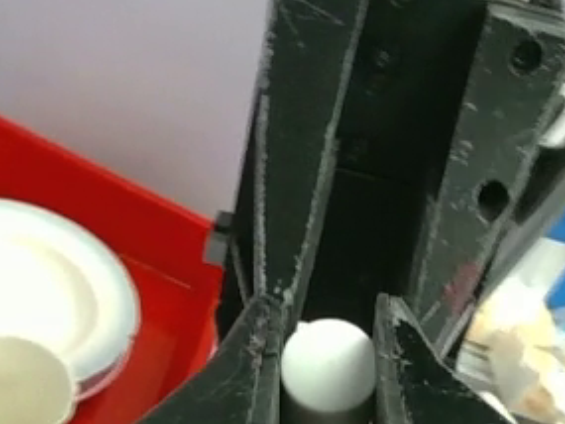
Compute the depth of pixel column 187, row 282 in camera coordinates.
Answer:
Approx. 79.5 cm.
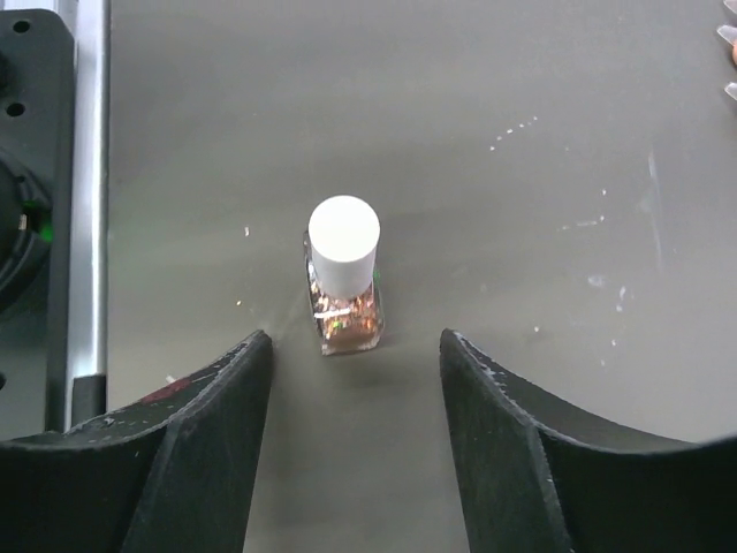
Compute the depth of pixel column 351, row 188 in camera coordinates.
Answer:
Approx. 17.4 cm.
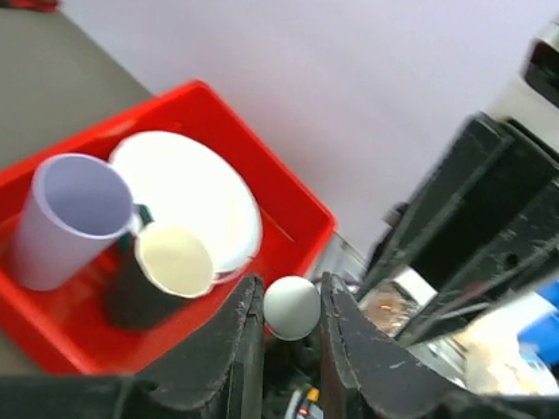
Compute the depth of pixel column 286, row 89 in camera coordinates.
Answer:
Approx. 76.5 cm.
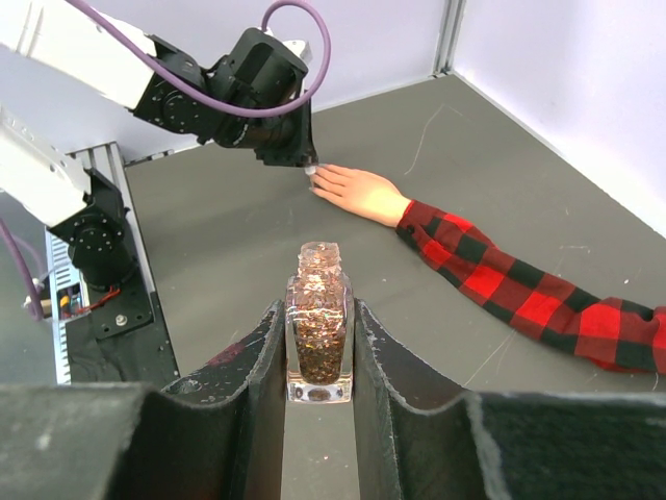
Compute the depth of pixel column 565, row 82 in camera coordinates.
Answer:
Approx. 70.0 cm.
